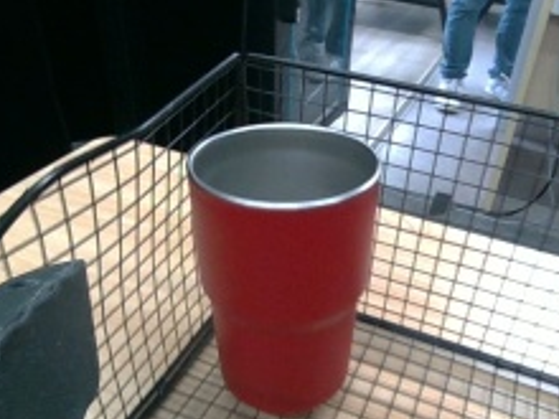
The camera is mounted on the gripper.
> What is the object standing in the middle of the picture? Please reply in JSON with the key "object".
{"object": "red metal cup"}
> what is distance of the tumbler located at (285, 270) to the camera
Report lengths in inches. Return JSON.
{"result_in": 8.8}
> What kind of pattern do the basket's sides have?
The sides have a grid pattern of thin crossing dark wires.
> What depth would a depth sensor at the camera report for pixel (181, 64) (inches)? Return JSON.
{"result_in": 56.0}
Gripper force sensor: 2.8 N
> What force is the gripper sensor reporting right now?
2.8 N
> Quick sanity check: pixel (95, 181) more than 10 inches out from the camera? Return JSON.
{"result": true}
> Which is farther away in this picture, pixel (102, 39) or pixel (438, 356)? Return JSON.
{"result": "pixel (102, 39)"}
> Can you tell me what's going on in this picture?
A red metal cup with a bare silver rim stands in a black wire basket on a light wooden surface, with someone's legs in jeans visible in the background.
